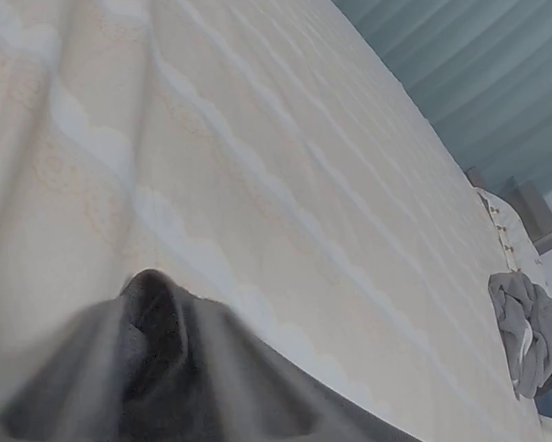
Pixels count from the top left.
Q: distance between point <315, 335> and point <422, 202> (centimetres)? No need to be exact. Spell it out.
Thirty-seven centimetres.

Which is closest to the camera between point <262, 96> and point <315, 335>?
Point <315, 335>.

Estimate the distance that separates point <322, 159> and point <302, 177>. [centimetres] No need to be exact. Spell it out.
Five centimetres.

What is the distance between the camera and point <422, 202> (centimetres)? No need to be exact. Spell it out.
Forty-nine centimetres.

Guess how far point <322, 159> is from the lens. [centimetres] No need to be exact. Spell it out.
Twenty-eight centimetres.

